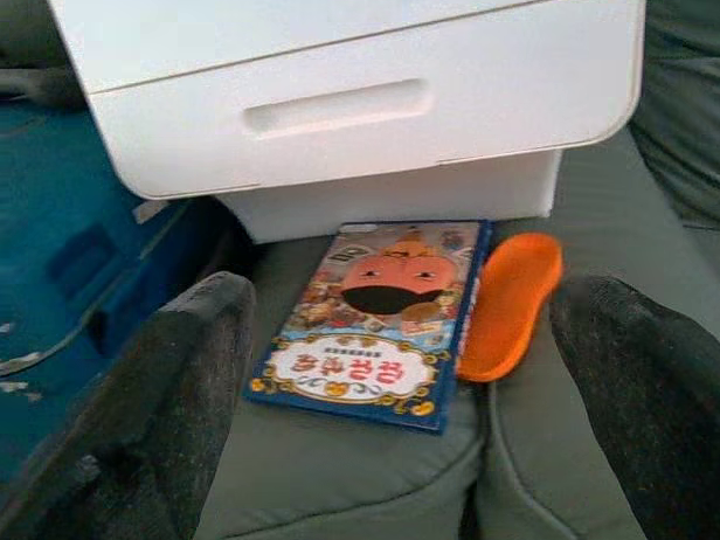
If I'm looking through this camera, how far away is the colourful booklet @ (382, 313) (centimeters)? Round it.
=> 34
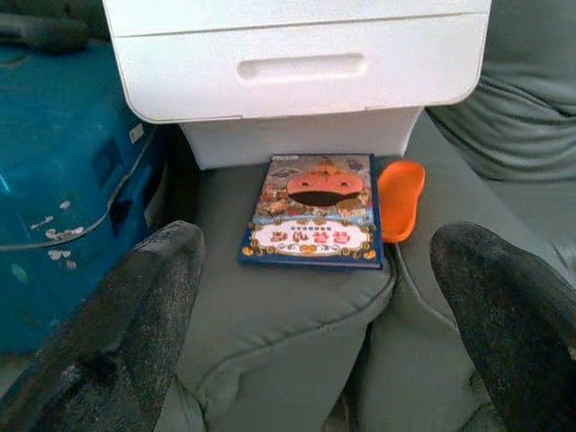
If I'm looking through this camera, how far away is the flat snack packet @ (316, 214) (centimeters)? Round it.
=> 39
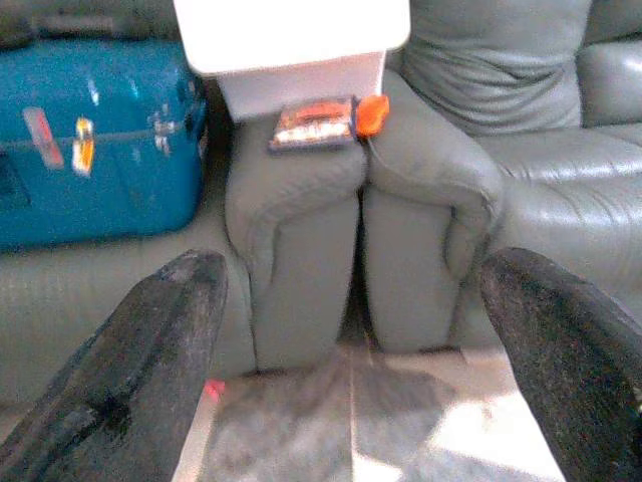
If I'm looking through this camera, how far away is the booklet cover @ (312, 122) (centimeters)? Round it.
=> 67
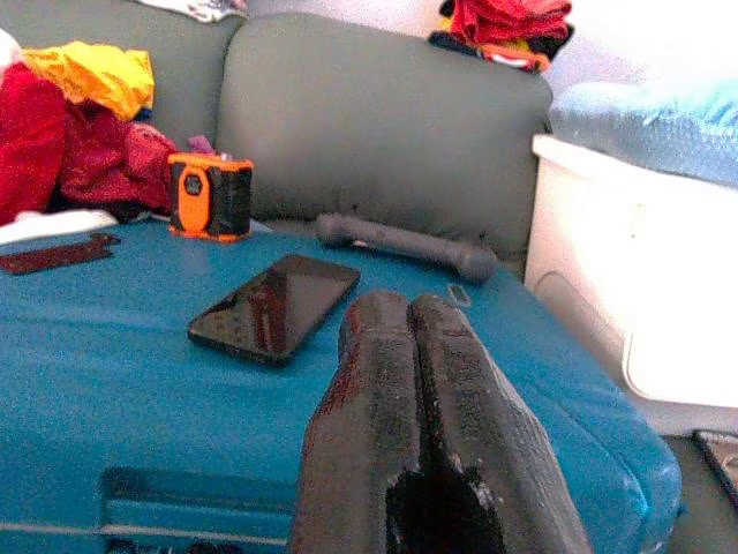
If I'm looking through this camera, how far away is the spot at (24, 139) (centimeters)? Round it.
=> 49
